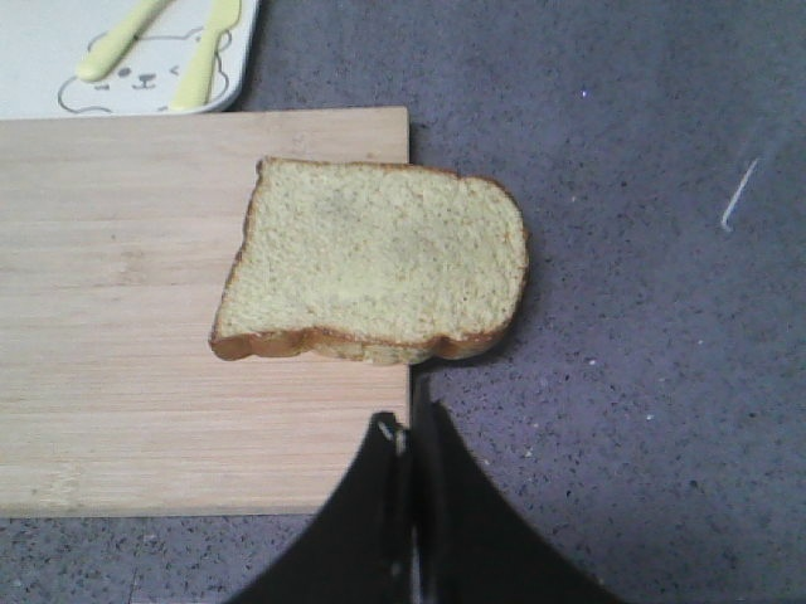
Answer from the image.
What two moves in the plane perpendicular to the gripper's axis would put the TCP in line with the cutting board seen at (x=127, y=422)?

Left 12.4 centimetres and down 8.2 centimetres.

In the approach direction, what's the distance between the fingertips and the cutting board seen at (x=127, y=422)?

About 13.9 centimetres.

